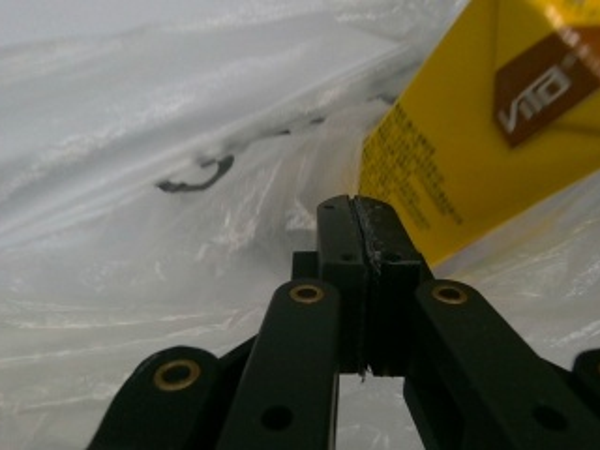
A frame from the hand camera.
depth of the spot at pixel (x=452, y=77)	86 millimetres
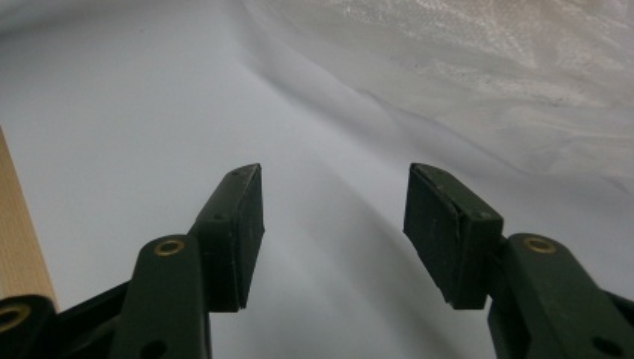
depth of the spot at pixel (x=380, y=320)	113 millimetres
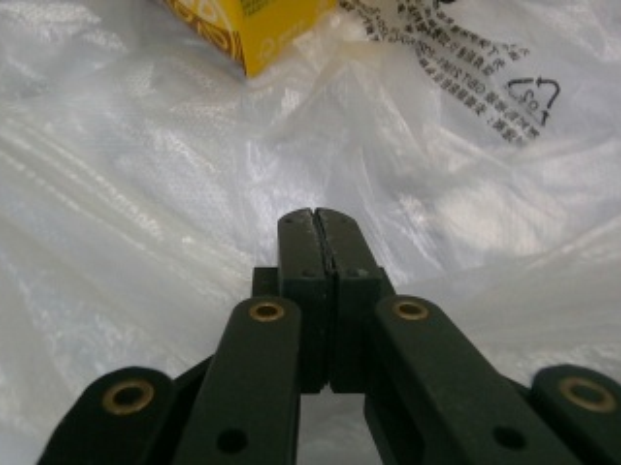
depth of the spot at pixel (x=33, y=111)	140 millimetres
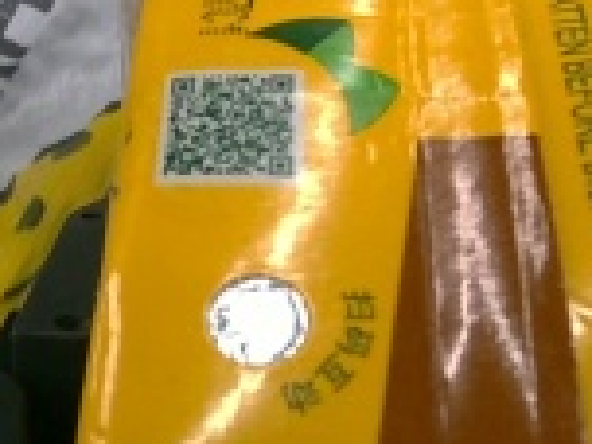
depth of the spot at pixel (x=344, y=95)	78 millimetres
